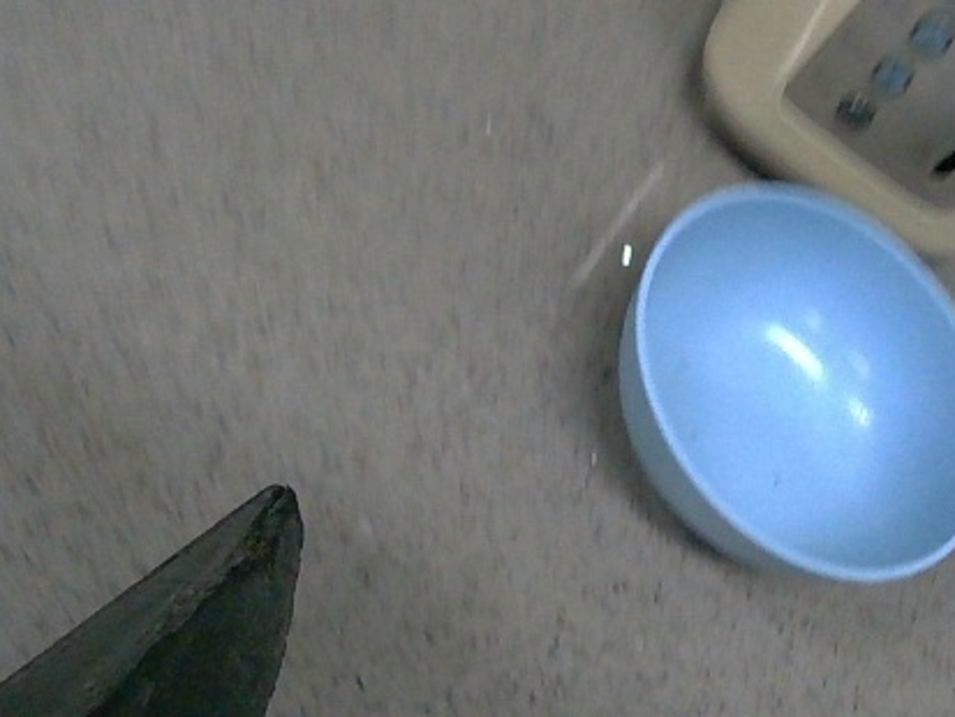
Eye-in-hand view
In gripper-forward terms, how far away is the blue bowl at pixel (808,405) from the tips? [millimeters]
Approx. 215 mm.
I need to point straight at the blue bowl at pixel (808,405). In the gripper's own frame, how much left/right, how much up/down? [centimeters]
Go 7.3 cm right and 12.5 cm down.
